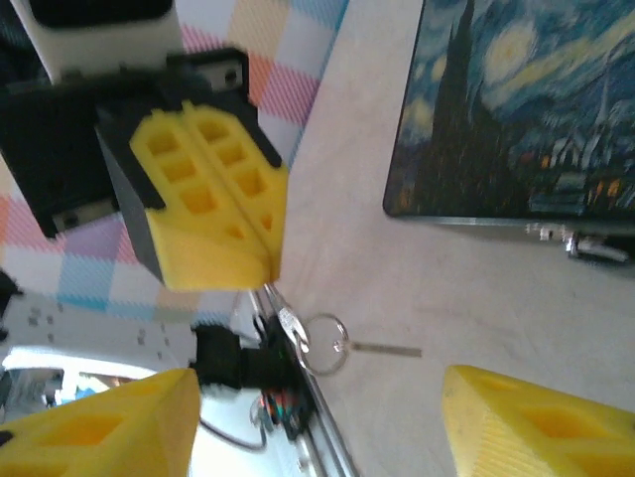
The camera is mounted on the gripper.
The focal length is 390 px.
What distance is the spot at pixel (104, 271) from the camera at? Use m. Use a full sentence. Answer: Relative to the camera, the spot at pixel (104, 271) sits at a depth of 0.741 metres.
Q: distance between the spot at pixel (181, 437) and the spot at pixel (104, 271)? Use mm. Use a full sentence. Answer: The direct distance between the spot at pixel (181, 437) and the spot at pixel (104, 271) works out to 756 millimetres.
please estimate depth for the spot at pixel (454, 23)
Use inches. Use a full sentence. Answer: The z-distance from the camera to the spot at pixel (454, 23) is 9.6 inches.
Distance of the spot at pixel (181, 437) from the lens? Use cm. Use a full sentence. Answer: Seen from the camera, the spot at pixel (181, 437) lies at a depth of 8.2 centimetres.
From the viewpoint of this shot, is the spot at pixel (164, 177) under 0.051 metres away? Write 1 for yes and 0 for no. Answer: 0
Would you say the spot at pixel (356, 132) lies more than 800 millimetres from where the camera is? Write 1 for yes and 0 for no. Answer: 0
